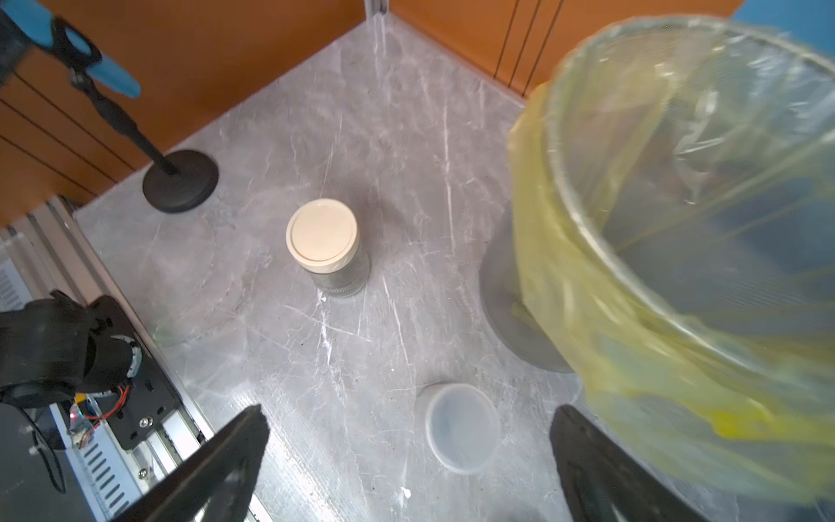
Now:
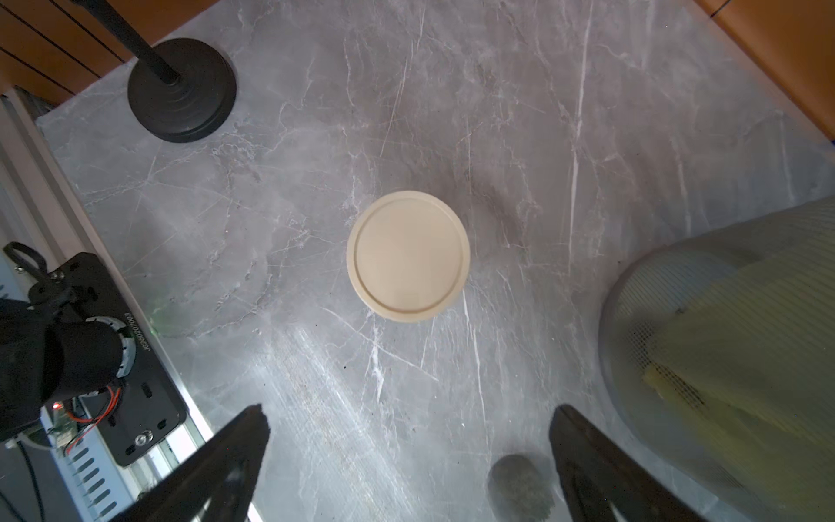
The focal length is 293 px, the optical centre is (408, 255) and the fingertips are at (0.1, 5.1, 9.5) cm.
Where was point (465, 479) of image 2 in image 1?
[398, 409]
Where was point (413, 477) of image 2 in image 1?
[359, 416]
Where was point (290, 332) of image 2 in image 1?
[260, 326]
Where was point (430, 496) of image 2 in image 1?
[373, 428]
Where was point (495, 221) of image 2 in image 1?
[400, 230]
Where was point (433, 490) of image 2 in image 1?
[375, 422]
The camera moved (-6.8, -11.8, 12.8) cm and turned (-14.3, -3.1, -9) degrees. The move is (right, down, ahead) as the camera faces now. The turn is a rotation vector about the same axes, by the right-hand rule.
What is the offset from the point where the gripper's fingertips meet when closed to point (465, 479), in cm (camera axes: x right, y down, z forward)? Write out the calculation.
Match in image 1: (398, 409)
Lens distortion: small
With the camera's turn undone = (398, 409) rotated by (14.3, 3.1, 9) degrees = (398, 323)
Parallax in y = 323 - 479 = -156 px
Pixels from centre = 323 - 255 = 68 px
Depth = (focal length * move down - pixels from centre * move ahead) / parallax = (293 * (-11.8) - 68 * 12.8) / (-156) = (-3457.4 - 870.4) / (-156) = -4327.8 / (-156) = 27.7 cm
Right of the camera ~ 5.4 cm
Down from the camera ~ 19.8 cm
From the fingertips = (right, down, depth) - fingertips = (5.4, 19.8, 27.7) - (0.1, 5.1, 9.5) = (5.3, 14.7, 18.2) cm
If I closed now, would that point be between the fingertips? no
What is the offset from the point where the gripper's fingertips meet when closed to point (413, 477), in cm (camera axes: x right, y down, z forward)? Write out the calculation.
Match in image 1: (359, 416)
Lens distortion: small
With the camera's turn undone = (359, 416) rotated by (14.3, 3.1, 9) degrees = (362, 323)
Parallax in y = 323 - 477 = -154 px
Pixels from centre = 323 - 255 = 68 px
Depth = (focal length * move down - pixels from centre * move ahead) / parallax = (293 * (-11.8) - 68 * 12.8) / (-154) = (-3457.4 - 870.4) / (-154) = -4327.8 / (-154) = 28.1 cm
Right of the camera ~ 0.5 cm
Down from the camera ~ 20.0 cm
From the fingertips = (right, down, depth) - fingertips = (0.5, 20.0, 28.1) - (0.1, 5.1, 9.5) = (0.4, 14.9, 18.6) cm
If I closed now, would that point be between the fingertips? no
